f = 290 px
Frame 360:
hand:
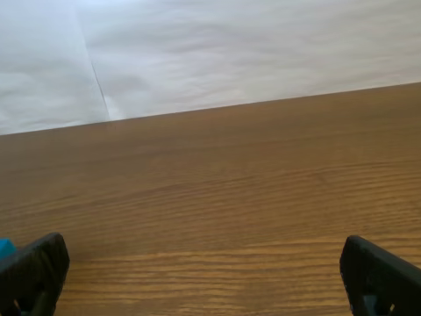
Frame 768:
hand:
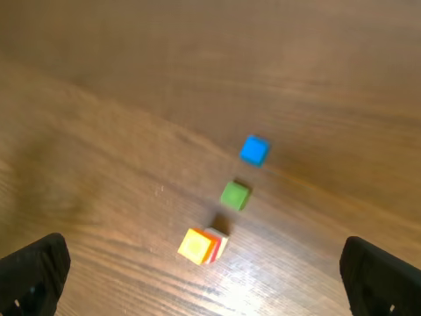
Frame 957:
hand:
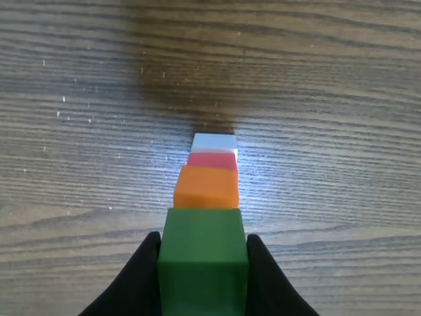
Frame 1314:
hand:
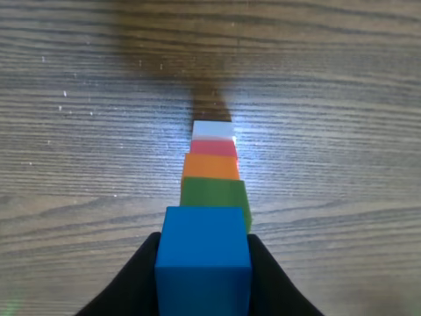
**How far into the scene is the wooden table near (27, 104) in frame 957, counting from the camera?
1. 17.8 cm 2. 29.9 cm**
1.

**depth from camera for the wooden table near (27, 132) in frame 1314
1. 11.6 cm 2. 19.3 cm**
2.

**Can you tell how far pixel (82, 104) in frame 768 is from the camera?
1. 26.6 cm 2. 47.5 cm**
2.

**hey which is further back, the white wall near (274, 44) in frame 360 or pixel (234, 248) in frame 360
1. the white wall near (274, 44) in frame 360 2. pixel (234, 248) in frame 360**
1.

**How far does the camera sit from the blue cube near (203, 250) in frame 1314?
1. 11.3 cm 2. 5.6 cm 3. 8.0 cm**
3.

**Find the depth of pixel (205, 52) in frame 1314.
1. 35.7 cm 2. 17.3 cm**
2.

